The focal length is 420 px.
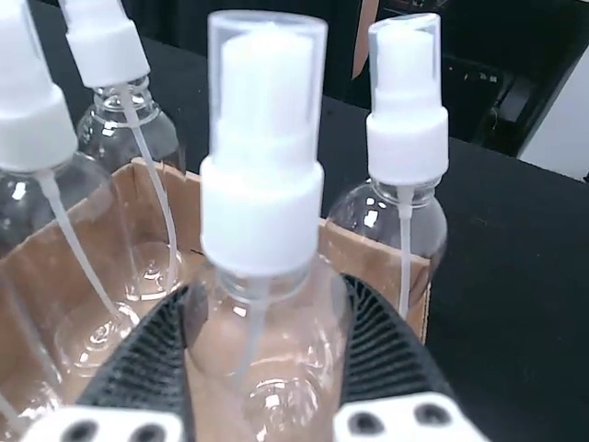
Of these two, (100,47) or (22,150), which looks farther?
(100,47)

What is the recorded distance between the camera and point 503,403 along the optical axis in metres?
0.192

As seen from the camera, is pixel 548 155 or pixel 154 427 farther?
pixel 548 155

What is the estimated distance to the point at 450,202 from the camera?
28.4 centimetres

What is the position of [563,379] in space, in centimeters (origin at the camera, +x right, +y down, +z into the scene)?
(13.4, 8.0, 20.3)

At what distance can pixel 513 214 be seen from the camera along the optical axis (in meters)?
0.283

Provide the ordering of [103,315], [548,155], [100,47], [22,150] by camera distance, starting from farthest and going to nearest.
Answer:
[548,155]
[103,315]
[100,47]
[22,150]

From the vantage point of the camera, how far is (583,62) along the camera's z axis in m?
1.395

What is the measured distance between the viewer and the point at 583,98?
4.390 ft

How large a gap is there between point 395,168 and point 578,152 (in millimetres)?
1474

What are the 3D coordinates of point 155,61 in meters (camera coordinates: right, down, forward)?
(-0.115, -0.133, 0.360)

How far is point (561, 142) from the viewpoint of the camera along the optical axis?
1343mm

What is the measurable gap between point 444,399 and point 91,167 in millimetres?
118

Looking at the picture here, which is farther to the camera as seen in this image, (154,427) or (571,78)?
(571,78)

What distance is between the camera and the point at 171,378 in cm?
8.8

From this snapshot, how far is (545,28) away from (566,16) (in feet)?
0.223

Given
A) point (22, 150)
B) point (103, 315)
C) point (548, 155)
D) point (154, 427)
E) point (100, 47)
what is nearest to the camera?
point (154, 427)

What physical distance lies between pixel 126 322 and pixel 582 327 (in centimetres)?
23.6

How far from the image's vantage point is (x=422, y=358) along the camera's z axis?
0.091 meters

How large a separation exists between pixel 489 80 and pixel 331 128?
1430mm

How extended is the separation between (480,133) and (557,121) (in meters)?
0.245

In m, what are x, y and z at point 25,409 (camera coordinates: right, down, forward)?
(-0.104, 0.076, 0.164)

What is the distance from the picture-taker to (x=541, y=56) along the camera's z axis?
1444 millimetres
